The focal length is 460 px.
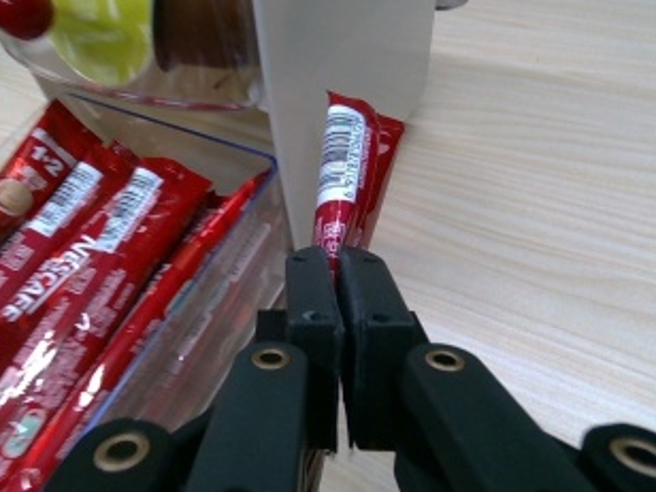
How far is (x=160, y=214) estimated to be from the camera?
15.6cm

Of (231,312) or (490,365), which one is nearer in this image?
(231,312)

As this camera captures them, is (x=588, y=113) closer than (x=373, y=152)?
No

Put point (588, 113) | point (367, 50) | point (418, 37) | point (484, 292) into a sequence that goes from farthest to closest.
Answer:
1. point (588, 113)
2. point (418, 37)
3. point (484, 292)
4. point (367, 50)

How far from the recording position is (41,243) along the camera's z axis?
16.2 centimetres

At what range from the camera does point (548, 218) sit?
240mm

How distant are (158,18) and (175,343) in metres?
0.096

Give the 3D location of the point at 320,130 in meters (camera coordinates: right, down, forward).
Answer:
(-0.003, -0.042, 0.171)

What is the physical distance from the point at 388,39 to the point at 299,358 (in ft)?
0.572

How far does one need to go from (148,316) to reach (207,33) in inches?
3.22

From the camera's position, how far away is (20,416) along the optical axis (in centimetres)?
12.4

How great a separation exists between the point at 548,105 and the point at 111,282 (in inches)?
10.84

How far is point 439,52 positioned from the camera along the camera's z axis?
347mm

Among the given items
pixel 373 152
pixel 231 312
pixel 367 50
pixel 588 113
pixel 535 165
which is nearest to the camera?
pixel 373 152

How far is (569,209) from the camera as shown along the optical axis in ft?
0.797

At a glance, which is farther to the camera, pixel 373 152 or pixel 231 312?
pixel 231 312

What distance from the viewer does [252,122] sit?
0.145 m

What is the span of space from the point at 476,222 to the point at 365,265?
16.1 centimetres

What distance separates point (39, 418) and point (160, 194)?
79mm

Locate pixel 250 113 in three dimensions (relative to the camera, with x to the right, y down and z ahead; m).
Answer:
(-0.024, -0.041, 0.143)

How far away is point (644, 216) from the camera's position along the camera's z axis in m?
0.238

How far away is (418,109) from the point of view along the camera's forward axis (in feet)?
1.000

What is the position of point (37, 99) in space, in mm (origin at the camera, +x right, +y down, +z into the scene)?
(-236, -120, 354)
